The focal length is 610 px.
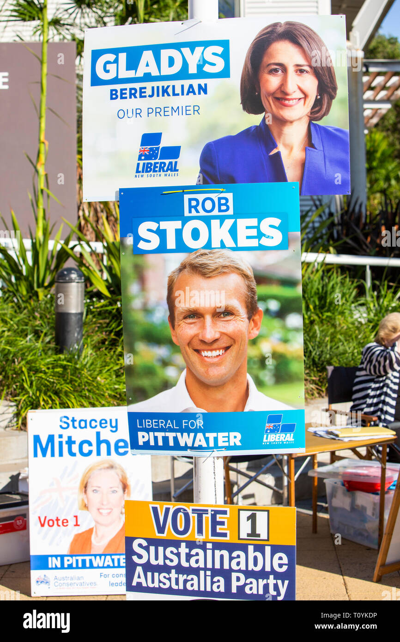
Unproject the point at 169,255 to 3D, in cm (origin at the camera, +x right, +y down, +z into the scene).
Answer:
(-12, -25, 239)

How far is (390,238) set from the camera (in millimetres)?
8172

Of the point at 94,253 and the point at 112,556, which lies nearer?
the point at 112,556

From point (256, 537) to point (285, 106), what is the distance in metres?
1.77

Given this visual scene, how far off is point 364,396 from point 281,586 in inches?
118

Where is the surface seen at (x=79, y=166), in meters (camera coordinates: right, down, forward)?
(-1.66, -2.14, 8.47)

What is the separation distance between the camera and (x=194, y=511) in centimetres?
250

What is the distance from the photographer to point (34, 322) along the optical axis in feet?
19.4

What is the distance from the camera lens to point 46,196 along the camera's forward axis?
26.0 ft

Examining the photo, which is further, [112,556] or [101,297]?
[101,297]

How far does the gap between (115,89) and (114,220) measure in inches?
215

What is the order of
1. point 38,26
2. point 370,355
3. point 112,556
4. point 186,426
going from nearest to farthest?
1. point 186,426
2. point 112,556
3. point 370,355
4. point 38,26

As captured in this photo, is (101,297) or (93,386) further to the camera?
(101,297)

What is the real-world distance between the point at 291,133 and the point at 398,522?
2493 millimetres

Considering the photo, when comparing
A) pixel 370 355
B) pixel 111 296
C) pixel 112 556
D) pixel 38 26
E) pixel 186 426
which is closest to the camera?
pixel 186 426

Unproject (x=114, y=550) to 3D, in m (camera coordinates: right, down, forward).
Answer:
(-0.51, 1.37, 3.68)

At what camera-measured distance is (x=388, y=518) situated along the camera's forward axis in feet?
12.5

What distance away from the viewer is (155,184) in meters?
2.55

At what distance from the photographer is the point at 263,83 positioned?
8.45 feet

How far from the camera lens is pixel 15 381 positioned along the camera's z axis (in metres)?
5.36

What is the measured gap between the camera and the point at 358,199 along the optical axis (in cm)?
1023

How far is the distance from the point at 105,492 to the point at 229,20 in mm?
2683

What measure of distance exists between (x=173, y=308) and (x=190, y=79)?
3.13 feet
